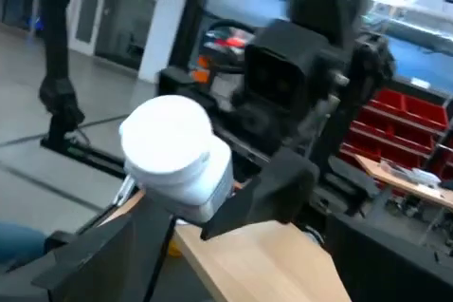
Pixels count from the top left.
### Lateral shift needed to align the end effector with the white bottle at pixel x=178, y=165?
Maybe 2 cm left.

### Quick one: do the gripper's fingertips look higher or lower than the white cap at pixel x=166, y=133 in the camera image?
In the camera image, the gripper's fingertips appear lower than the white cap at pixel x=166, y=133.

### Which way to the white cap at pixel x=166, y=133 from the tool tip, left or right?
Left for the white cap at pixel x=166, y=133.

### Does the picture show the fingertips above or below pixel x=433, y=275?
The fingertips appear above pixel x=433, y=275 in the picture.

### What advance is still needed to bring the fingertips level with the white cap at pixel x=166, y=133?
About 3 cm along the axis.

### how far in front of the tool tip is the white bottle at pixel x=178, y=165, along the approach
Around 2 cm forward.

